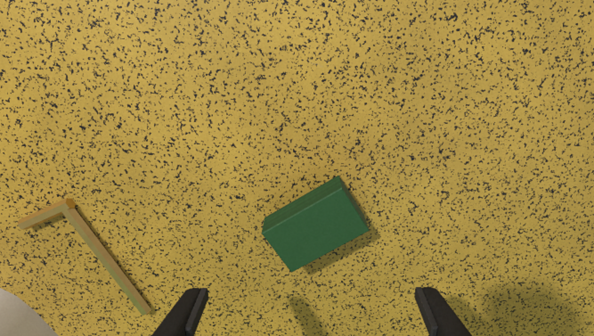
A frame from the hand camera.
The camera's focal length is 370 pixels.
Now determine: the hex key located at <92, 242> or the spot at pixel <549, 45>, which is farther from the camera?
hex key located at <92, 242>
Now determine: the block located at <314, 224> or the spot at pixel <284, 330>, which is farther from the camera?
spot at pixel <284, 330>
Now determine: the spot at pixel <330, 306> or the spot at pixel <258, 91>, which is farther from the camera?
spot at pixel <330, 306>
Depth reading at the spot at pixel <547, 209> (millimetres)? Just the number.
168
